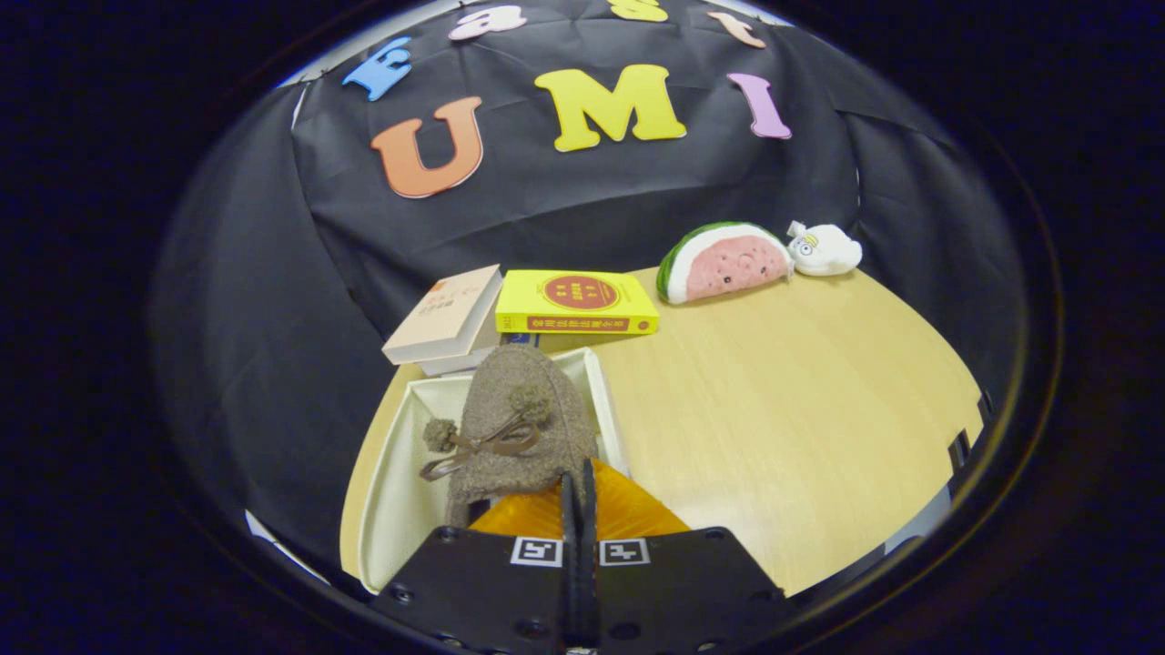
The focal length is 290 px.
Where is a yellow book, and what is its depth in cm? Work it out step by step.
Pixel: (575, 302)
Opposite edges: (498, 302), (653, 302)
Size in the image = 653 - 498 = 155 px
Physical size: about 26.8 cm
Distance = focal length * physical size / size in the image = 290 * 26.8 / 155 = 50.1 cm
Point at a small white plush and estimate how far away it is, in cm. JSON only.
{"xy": [824, 250], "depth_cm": 48.0}
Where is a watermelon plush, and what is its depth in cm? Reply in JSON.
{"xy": [724, 262], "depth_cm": 49.8}
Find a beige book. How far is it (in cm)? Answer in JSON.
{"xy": [446, 314], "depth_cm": 48.2}
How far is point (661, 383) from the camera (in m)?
0.395
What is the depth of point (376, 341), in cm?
78.7
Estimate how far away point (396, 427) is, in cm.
21.3
